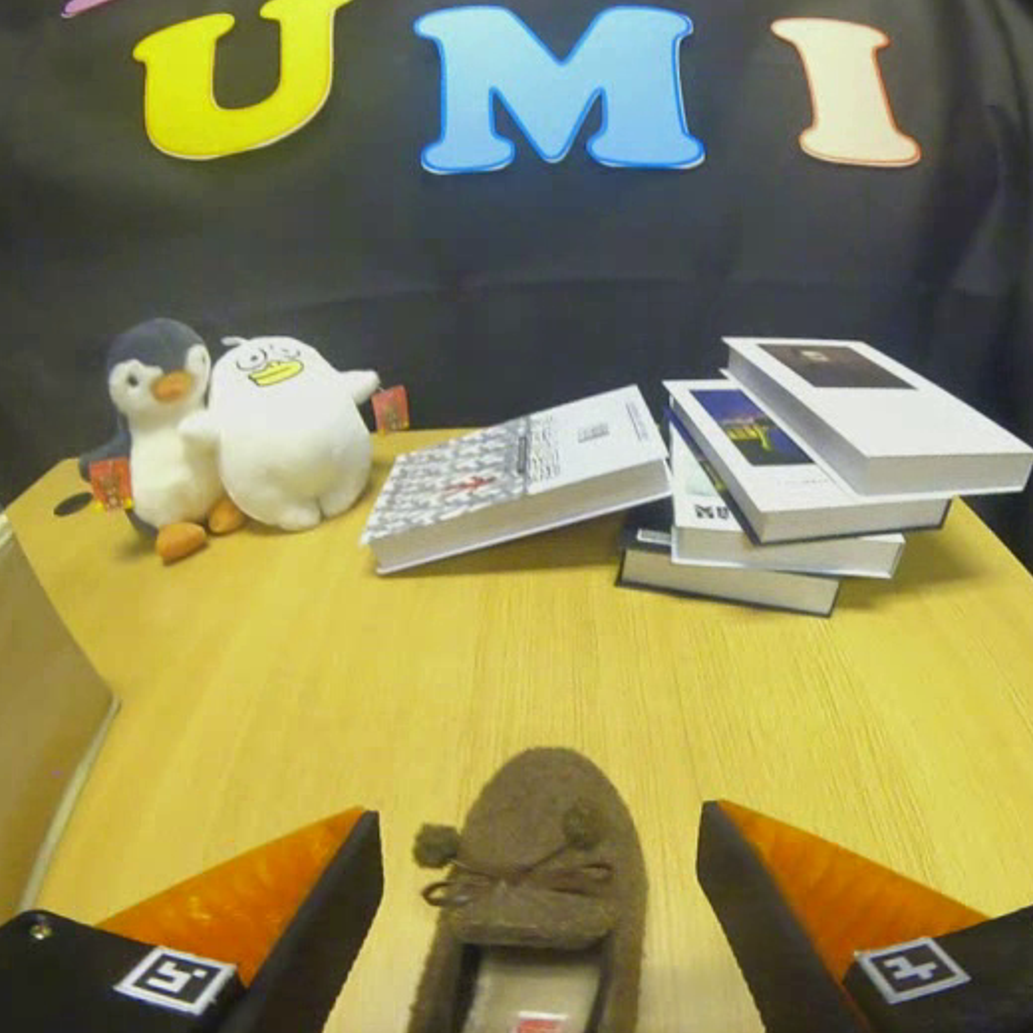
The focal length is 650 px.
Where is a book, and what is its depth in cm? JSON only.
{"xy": [521, 477], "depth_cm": 47.7}
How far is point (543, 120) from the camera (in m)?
0.593
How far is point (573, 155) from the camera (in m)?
0.624
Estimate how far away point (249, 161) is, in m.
0.602
